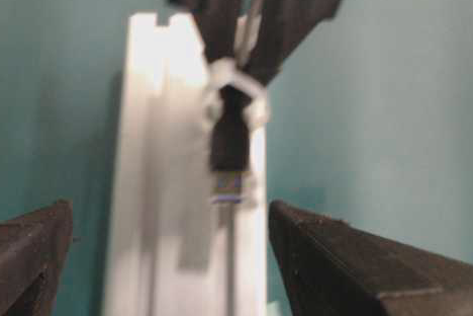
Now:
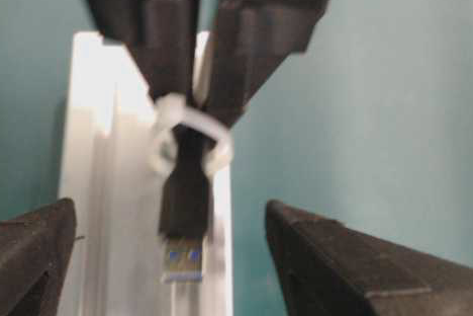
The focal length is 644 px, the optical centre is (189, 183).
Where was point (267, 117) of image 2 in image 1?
[292, 91]
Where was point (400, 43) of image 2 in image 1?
[408, 32]
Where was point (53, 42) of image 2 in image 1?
[110, 24]
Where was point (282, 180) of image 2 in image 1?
[305, 143]
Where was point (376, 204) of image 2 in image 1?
[384, 164]
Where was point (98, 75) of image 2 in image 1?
[151, 50]
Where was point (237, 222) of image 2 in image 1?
[266, 176]
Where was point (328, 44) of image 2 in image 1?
[346, 31]
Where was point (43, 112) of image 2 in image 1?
[102, 83]
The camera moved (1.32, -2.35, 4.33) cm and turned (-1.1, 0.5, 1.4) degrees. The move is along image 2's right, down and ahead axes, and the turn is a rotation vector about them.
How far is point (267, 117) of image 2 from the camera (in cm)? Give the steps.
In image 1: (292, 91)
Lens distortion: small
Without the rotation = (292, 91) rotated by (1.1, -0.5, -1.4) degrees = (284, 76)
Disparity in y = 76 - 117 = -41 px
Pixels from centre = 76 - 183 = -107 px
Depth = (focal length × move down - pixels from centre × move ahead) / disparity = (644 × (-2.35) - (-107) × 4.33) / (-41) = (-1513.4 - (-463.31)) / (-41) = -1050.09 / (-41) = 25.6 cm
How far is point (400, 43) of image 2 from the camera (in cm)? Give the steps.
In image 1: (408, 32)
Lens distortion: small
Without the rotation = (408, 32) rotated by (1.1, -0.5, -1.4) degrees = (399, 14)
Disparity in y = 14 - 43 = -29 px
Pixels from centre = 14 - 183 = -169 px
Depth = (focal length × move down - pixels from centre × move ahead) / disparity = (644 × (-2.35) - (-169) × 4.33) / (-29) = (-1513.4 - (-731.77)) / (-29) = -781.63 / (-29) = 27.0 cm
